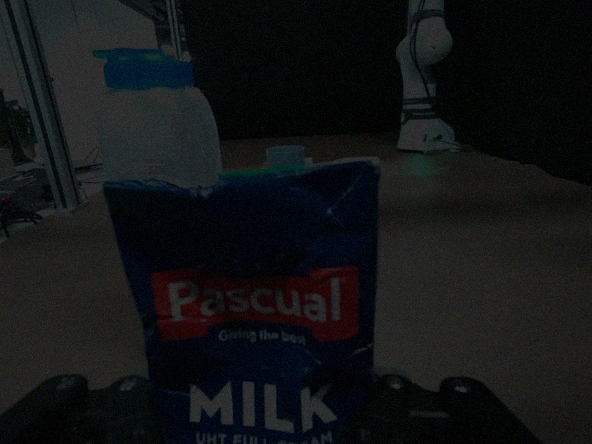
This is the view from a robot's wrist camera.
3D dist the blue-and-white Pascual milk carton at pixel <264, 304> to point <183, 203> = 0.03 meters
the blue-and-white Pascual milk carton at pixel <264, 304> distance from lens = 0.08 meters
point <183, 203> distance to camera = 0.08 meters
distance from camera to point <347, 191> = 0.08 meters
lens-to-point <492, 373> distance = 0.29 meters
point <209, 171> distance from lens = 0.27 meters
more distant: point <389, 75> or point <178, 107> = point <389, 75>
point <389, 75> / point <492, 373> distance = 1.78 meters
